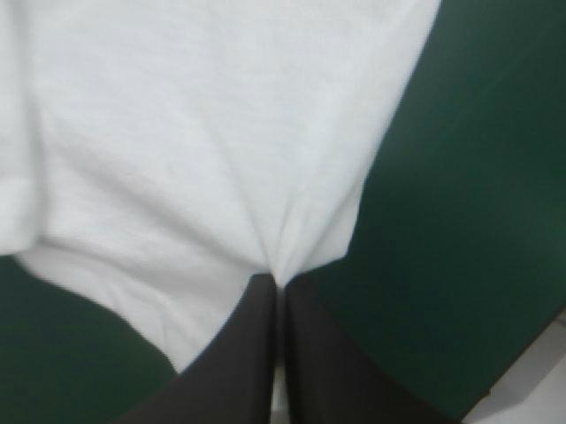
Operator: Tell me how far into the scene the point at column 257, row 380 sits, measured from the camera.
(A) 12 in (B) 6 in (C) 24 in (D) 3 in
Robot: (D) 3 in
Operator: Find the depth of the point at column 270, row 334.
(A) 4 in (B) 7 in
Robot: (A) 4 in
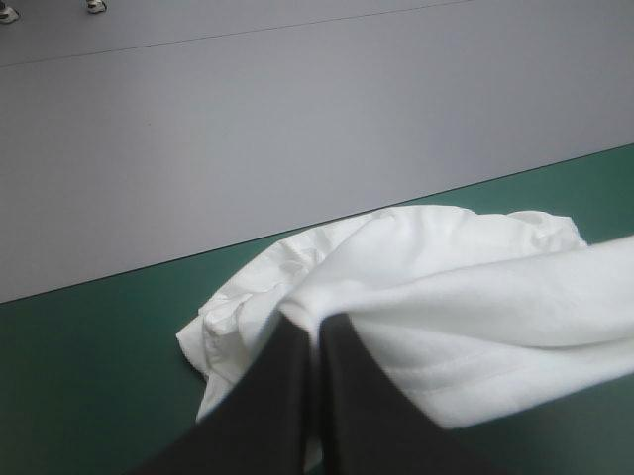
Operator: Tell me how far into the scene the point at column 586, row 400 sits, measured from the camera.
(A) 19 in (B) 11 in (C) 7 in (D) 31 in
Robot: (A) 19 in
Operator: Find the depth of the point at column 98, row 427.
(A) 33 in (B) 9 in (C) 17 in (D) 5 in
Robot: (C) 17 in
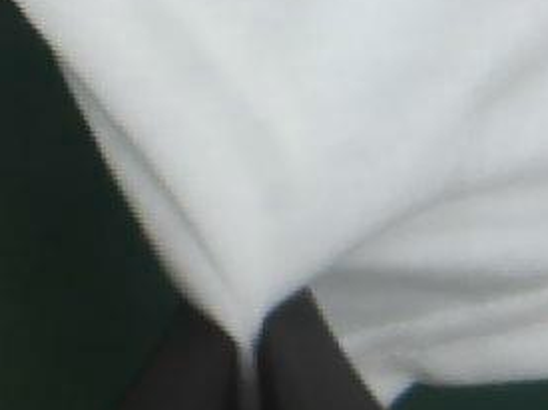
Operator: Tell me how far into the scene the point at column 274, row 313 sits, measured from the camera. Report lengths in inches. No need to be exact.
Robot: 4 in
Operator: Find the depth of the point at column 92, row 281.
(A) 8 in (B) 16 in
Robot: (A) 8 in
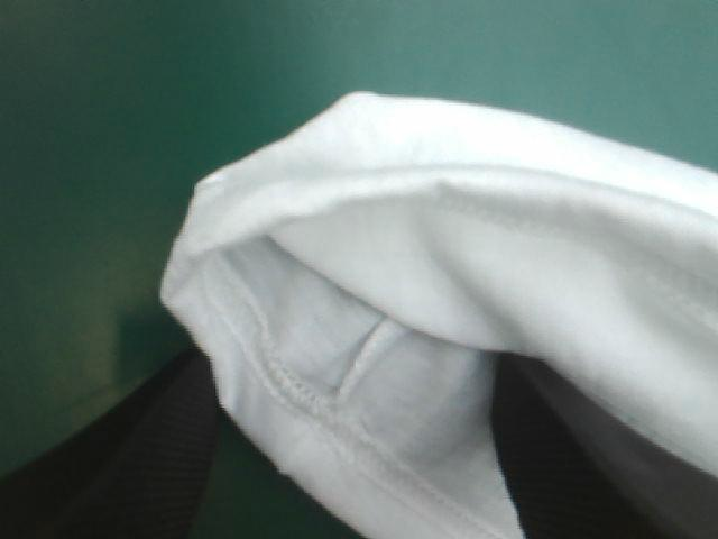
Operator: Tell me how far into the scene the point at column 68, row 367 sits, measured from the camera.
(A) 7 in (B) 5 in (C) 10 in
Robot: (B) 5 in
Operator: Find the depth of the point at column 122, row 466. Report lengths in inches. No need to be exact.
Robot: 3 in
